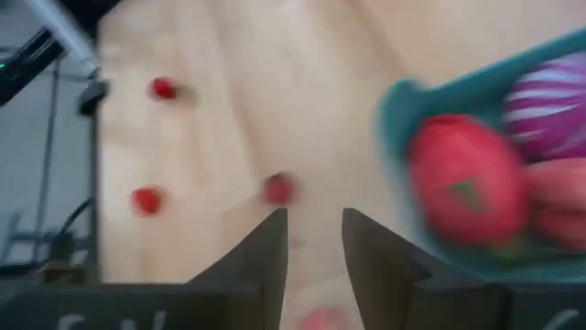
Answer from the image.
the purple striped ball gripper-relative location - 0.106 metres to the right, then 0.037 metres up, then 0.040 metres forward
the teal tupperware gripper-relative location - 0.089 metres to the right, then 0.035 metres up, then 0.070 metres forward
